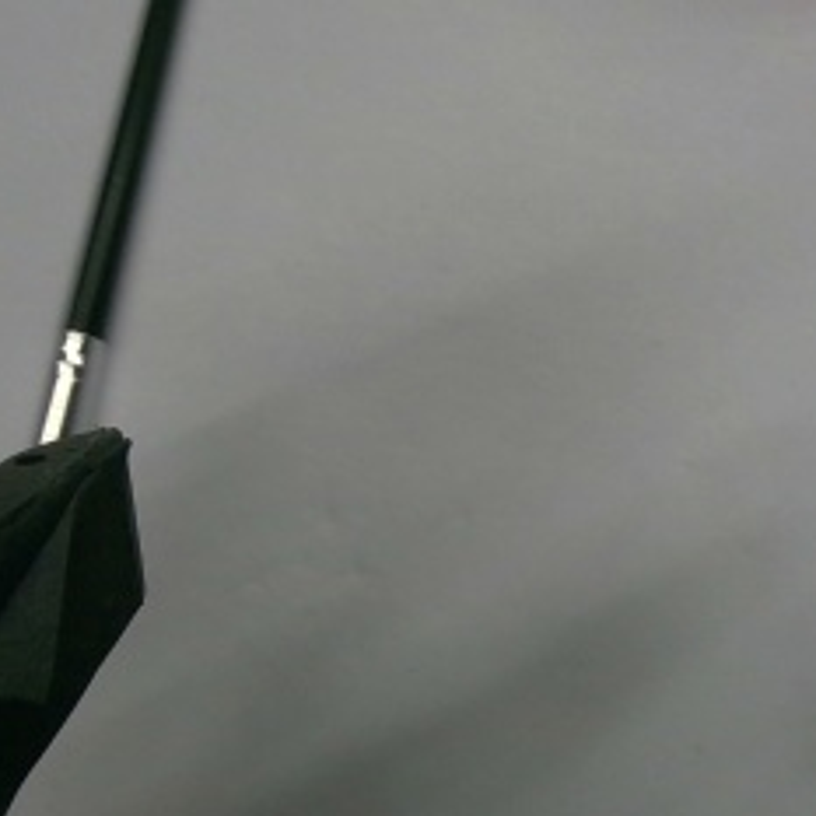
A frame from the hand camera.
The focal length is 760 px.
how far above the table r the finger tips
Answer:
approx. 2.1 centimetres
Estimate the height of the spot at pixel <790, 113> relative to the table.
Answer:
approx. 0.0 centimetres
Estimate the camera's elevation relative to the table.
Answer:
approx. 12.9 centimetres
